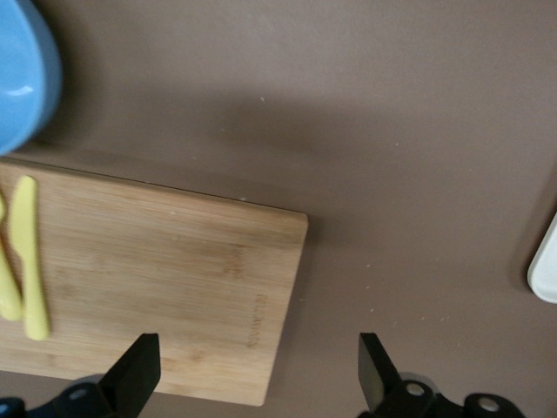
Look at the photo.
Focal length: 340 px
What lateral offset separates the wooden cutting board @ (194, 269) from the gripper's fingertips? Answer: 6.9 cm to the left
How far must the end effector move forward until its tips are level with the wooden cutting board? Answer: roughly 14.4 cm
